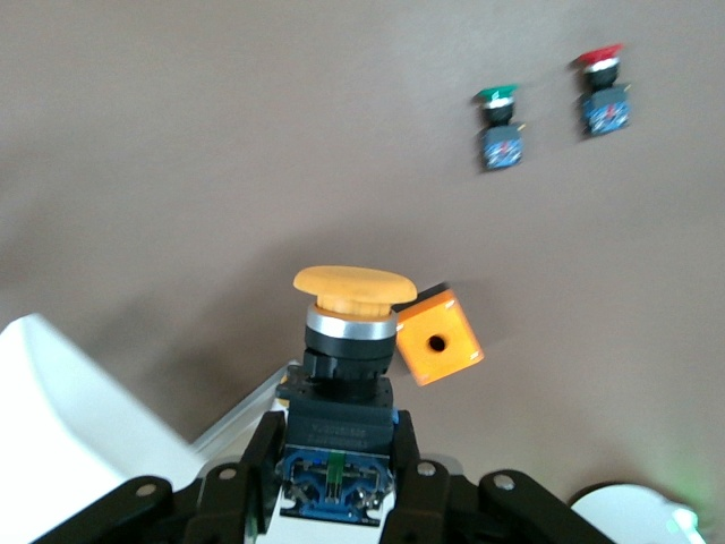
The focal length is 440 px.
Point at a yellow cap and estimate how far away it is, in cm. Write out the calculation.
Pixel: (356, 291)
Opposite edges: (293, 282), (412, 299)
Span in the image = sqrt((412 - 293)^2 + (299 - 282)^2) = 120 px
Physical span: about 4.0 cm
Distance from the camera = focal length * physical span / span in the image = 440 * 4.0 / 120 = 14.7 cm
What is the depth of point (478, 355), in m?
0.470
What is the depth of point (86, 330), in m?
0.550
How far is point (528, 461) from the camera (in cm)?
57.5
